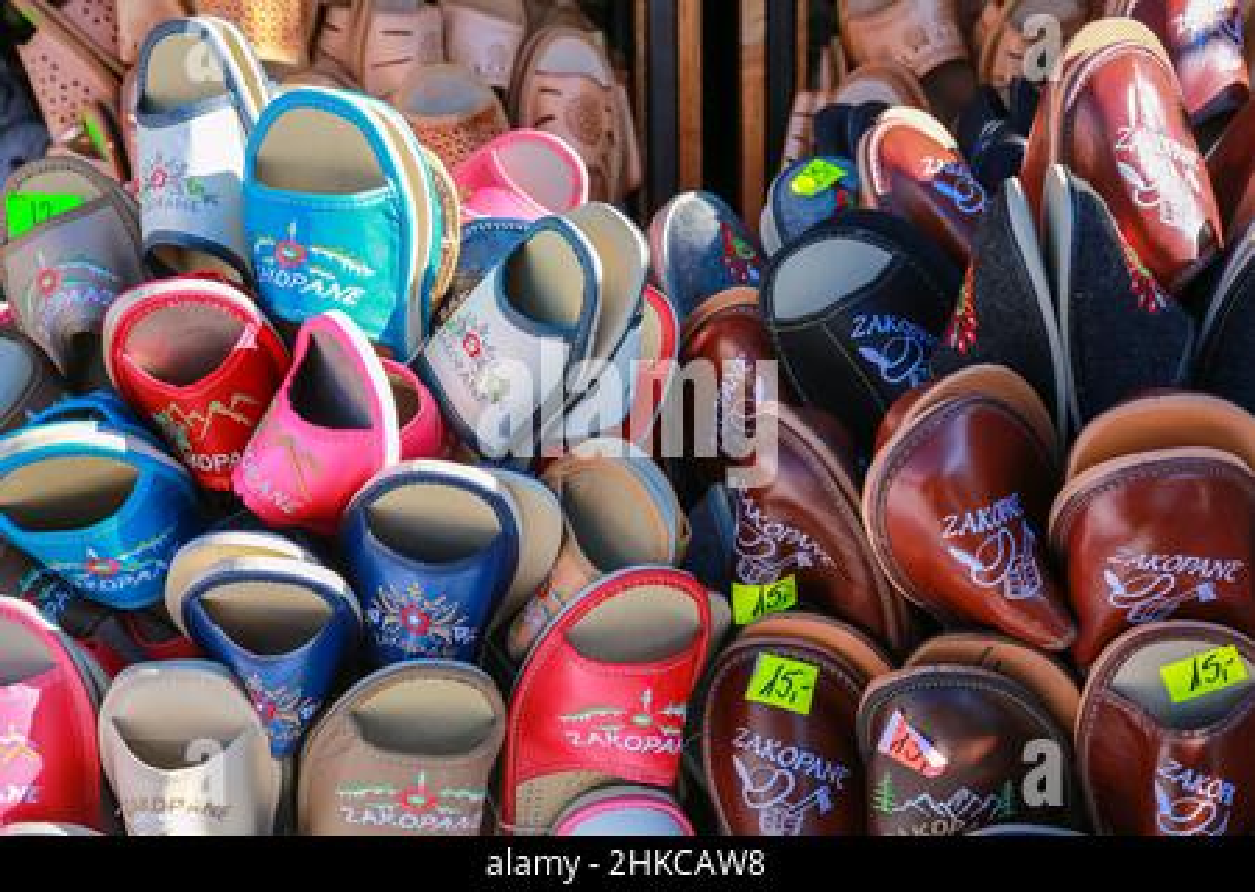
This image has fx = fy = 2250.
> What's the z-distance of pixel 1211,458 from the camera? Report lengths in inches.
43.0 in
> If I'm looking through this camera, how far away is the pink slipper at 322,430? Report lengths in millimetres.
1167 mm
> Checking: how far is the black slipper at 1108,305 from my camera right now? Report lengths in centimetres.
116.8 cm
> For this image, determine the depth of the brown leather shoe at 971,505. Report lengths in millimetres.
1124 mm
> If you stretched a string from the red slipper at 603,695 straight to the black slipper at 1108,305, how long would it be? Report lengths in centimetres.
33.3 cm
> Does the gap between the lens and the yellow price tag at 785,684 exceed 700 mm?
Yes
